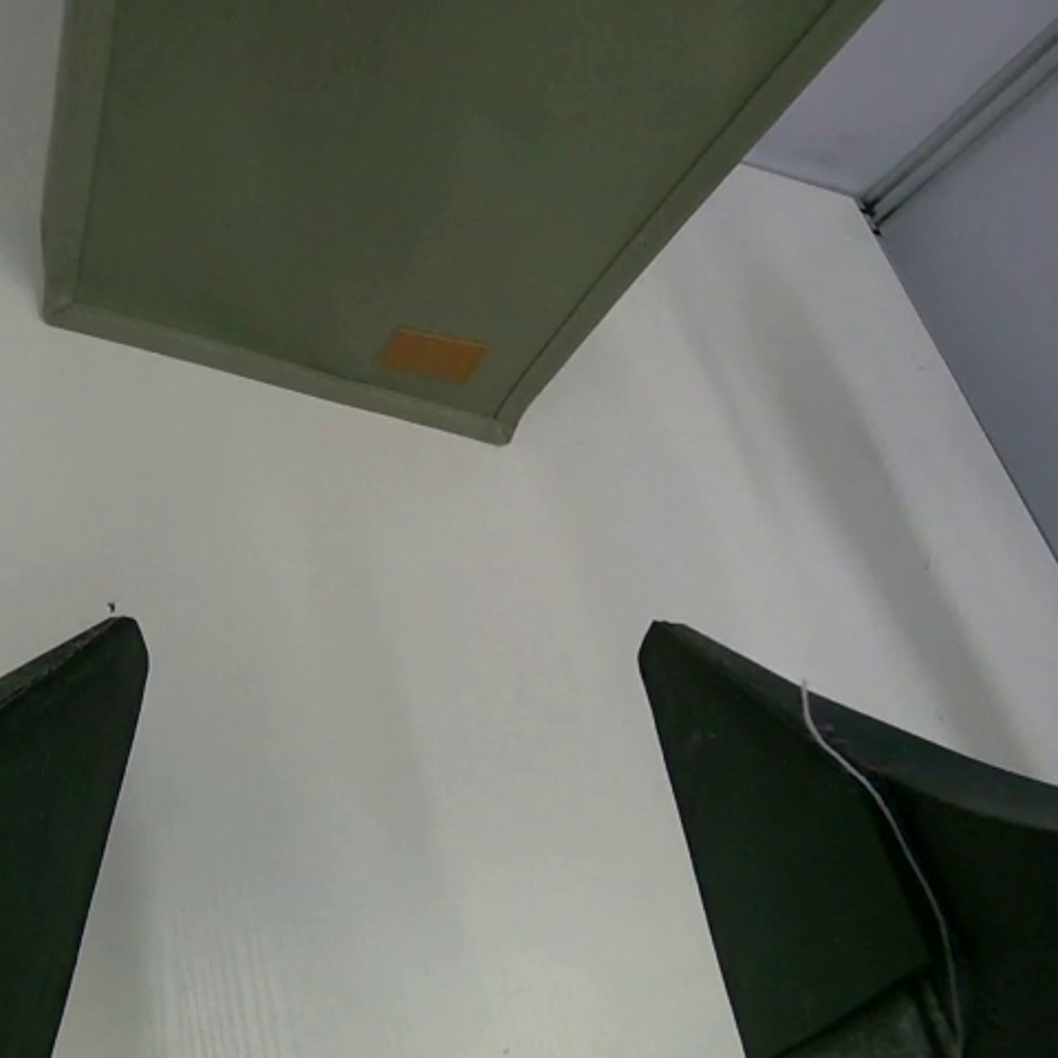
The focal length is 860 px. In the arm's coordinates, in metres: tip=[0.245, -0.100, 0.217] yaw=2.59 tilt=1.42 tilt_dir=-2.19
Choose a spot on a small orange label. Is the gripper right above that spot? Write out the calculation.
Small orange label: at (424, 353)
Where the gripper would land: (171, 856)
Gap right in the picture ≈ 0.081 m
Gap up in the picture ≈ 0.241 m
Picture right, in the arm's axes = (cos(yaw), sin(yaw)) = (cos(2.59), sin(2.59)) = (-0.852, 0.524)
Picture up, in the arm's axes = (-sin(yaw), cos(yaw)) = (-0.524, -0.852)
Move = gap right × picture right + gap up × picture up = 0.081 × (-0.852, 0.524) + 0.241 × (-0.524, -0.852) = (-0.195, -0.163) m
Goal = tip + move = (0.245, -0.100) + (-0.195, -0.163) = (0.050, -0.263) m
Length of the move = √((-0.195)² + (-0.163)²) = 0.254 m
Lined up (within 0.02 m)? 0.254 ≥ 0.02, so no
